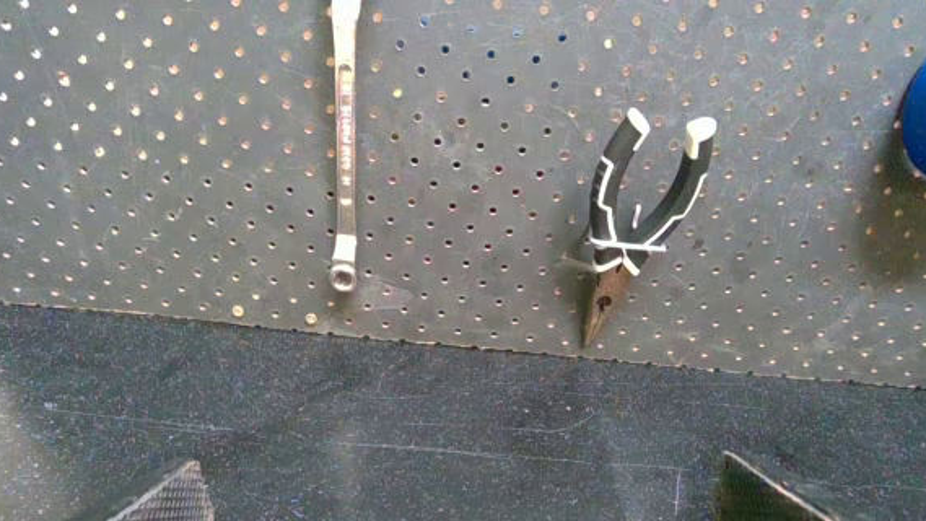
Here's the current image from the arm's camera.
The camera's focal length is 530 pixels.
camera image wise should i go up or down to be aiming at the wrench near 342,147
up

Where does the wrench near 342,147 sit, left or right, with respect to the gripper?
left

does the pegboard near 135,163 fall within 67 cm of gripper tips
Yep

Say the depth of the wrench near 342,147. Report lengths in centimeters.
30.7

